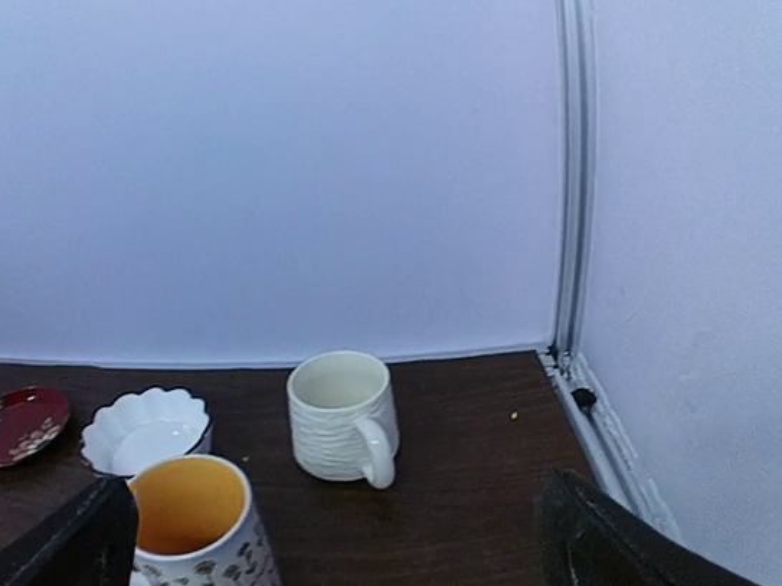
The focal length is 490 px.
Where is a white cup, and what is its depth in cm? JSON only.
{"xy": [339, 425], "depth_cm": 38.4}
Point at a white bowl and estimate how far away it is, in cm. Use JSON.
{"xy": [156, 425], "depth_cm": 48.0}
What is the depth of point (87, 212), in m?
0.58
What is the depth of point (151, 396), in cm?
49.0
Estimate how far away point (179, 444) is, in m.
0.46
